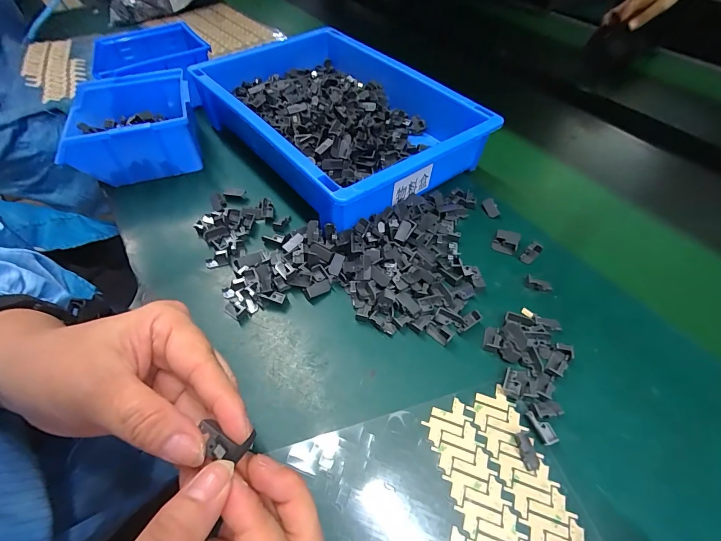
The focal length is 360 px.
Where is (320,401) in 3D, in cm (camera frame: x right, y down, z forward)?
(-2.9, 9.5, 25.7)

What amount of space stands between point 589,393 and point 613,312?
8.2 centimetres

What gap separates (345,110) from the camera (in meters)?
0.38

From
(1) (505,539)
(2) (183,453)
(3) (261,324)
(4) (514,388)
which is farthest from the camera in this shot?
(3) (261,324)

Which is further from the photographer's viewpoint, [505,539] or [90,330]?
[505,539]

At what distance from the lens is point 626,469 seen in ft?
0.74

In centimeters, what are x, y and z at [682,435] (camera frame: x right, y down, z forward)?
(21.5, 11.0, 23.8)

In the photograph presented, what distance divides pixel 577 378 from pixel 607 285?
0.333 feet

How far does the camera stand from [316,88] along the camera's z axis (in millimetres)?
408

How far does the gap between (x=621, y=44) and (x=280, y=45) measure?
569 mm

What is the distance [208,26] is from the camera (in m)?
0.62

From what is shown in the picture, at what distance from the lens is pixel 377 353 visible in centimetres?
28.0

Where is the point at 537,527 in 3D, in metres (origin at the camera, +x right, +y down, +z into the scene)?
(0.104, 0.150, 0.208)

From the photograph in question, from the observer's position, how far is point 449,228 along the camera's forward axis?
0.35m

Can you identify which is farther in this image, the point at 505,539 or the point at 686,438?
the point at 686,438

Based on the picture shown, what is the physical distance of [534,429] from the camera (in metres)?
0.24

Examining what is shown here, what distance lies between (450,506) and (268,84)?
45.4 centimetres

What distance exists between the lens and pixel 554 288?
311mm

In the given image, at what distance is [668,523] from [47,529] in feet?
1.15

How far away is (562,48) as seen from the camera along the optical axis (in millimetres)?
624

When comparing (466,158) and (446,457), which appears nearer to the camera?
(446,457)

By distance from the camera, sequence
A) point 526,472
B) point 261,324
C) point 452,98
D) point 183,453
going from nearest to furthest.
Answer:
point 183,453 → point 526,472 → point 261,324 → point 452,98
